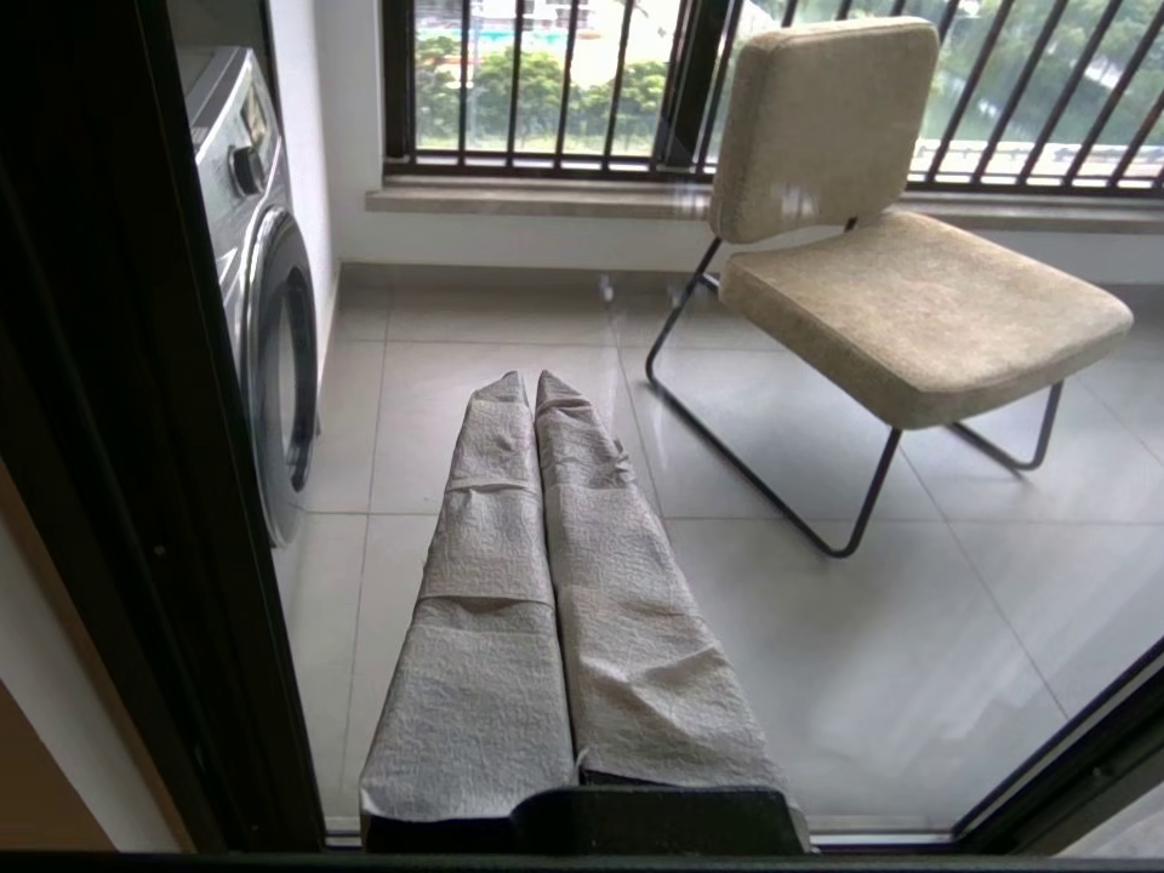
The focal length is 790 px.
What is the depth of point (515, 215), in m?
1.975
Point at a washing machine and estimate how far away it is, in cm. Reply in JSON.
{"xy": [238, 143], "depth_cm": 93.2}
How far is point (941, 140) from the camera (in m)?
1.963
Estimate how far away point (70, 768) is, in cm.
55.3
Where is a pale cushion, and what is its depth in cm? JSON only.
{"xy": [933, 319], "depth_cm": 141.3}
